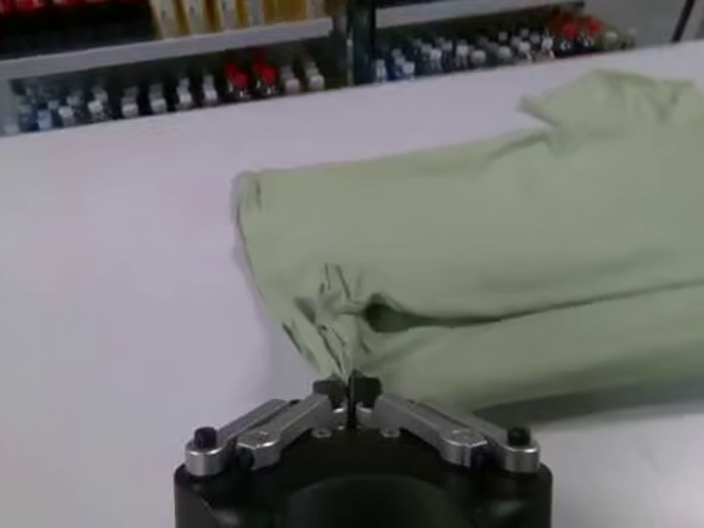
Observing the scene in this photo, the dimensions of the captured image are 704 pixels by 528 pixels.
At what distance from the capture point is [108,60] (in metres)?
1.103

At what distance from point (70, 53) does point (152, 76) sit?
320 mm

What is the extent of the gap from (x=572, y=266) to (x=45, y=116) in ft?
4.441

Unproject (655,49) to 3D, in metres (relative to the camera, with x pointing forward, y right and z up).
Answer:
(0.699, 0.426, 0.301)

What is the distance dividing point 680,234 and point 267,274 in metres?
0.295

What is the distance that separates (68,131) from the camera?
543mm

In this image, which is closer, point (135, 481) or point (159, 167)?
point (135, 481)

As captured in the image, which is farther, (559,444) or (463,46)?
(463,46)

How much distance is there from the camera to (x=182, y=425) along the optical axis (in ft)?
0.811

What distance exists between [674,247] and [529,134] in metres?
0.188

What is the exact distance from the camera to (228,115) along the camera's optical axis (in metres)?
0.564

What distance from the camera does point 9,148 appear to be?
513 mm

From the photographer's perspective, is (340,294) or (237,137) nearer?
(340,294)

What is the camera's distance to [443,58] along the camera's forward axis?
140.4 centimetres

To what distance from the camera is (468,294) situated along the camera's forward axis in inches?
12.19

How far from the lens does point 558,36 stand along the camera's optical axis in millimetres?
1461

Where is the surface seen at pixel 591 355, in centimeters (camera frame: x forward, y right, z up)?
(26.9, 13.1, -5.0)

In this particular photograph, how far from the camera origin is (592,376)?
0.262 meters

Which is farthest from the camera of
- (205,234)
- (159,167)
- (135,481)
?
(159,167)

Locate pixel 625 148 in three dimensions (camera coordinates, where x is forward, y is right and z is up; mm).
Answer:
(455, 252, 106)

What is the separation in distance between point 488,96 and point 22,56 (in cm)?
108.0

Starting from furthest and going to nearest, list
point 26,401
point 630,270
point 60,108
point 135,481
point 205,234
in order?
1. point 60,108
2. point 205,234
3. point 630,270
4. point 26,401
5. point 135,481

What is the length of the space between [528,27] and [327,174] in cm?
142.9
